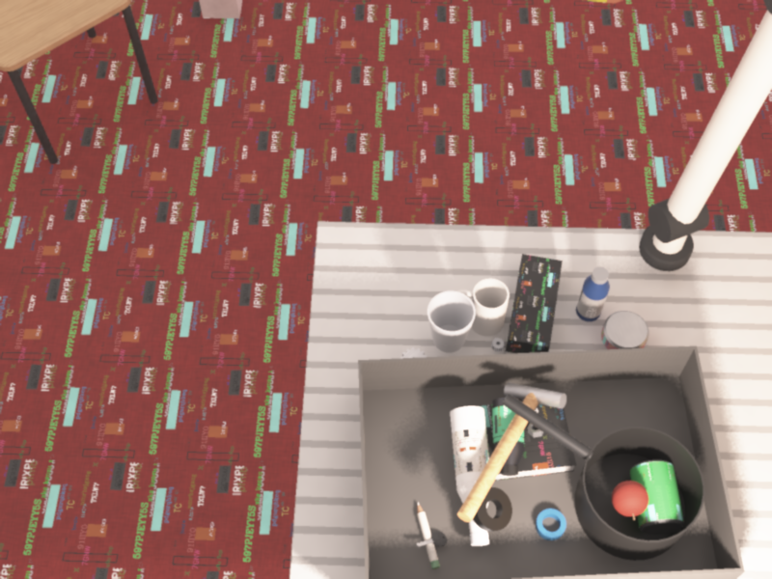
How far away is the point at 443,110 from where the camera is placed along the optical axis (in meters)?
3.431

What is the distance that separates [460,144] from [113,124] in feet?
3.700

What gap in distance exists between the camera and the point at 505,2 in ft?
12.043

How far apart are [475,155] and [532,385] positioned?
4.953ft

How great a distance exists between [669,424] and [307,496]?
0.668 metres

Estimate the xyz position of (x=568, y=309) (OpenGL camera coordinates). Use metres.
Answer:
(0.354, -0.038, -2.037)

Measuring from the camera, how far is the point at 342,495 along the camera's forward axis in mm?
1854

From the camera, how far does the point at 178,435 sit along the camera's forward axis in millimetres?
2870

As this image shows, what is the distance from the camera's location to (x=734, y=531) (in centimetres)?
169.4

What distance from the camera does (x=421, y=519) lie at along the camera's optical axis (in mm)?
1814

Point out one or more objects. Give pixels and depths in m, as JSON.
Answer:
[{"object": "box", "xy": [534, 305], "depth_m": 1.985}, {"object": "hammer", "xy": [508, 443], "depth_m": 1.777}]

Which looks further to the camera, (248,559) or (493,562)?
(248,559)

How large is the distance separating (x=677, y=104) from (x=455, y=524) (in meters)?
2.078

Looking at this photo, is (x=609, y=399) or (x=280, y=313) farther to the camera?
(x=280, y=313)

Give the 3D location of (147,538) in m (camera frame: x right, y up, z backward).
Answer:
(-0.620, -0.647, -2.727)

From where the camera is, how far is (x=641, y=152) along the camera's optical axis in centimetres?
333.9

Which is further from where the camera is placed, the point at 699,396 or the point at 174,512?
the point at 174,512

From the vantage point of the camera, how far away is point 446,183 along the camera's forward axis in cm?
328.4
